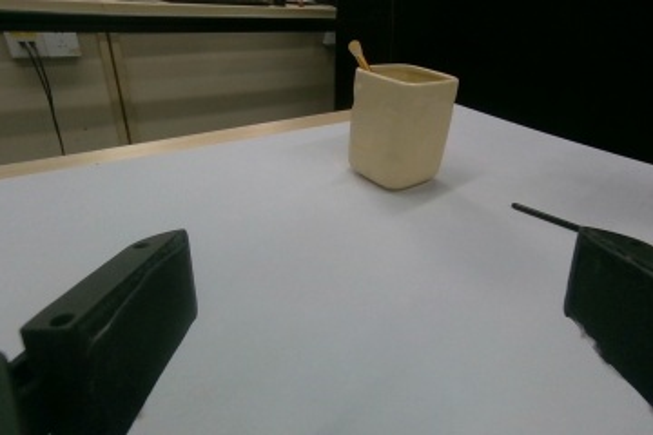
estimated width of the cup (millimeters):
100
